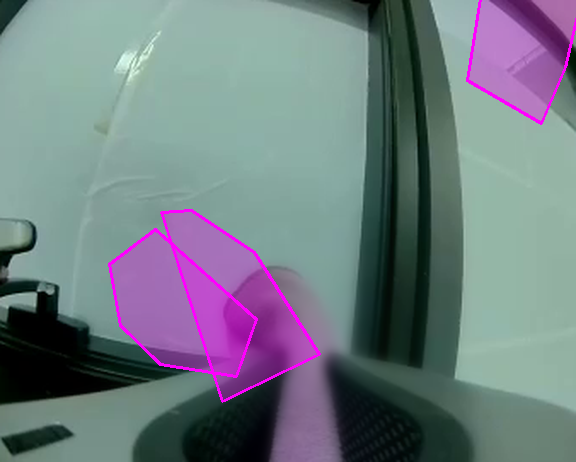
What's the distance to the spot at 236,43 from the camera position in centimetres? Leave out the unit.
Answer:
38.4
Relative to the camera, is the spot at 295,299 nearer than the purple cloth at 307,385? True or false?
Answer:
False.
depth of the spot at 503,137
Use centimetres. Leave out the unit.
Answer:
46.6
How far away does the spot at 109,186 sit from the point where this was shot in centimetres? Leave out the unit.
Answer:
32.4
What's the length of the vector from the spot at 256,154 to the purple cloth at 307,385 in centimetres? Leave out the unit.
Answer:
32.2
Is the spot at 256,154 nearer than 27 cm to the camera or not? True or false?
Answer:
False.
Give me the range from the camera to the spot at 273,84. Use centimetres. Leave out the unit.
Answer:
38.3
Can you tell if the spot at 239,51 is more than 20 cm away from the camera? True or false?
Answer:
True.
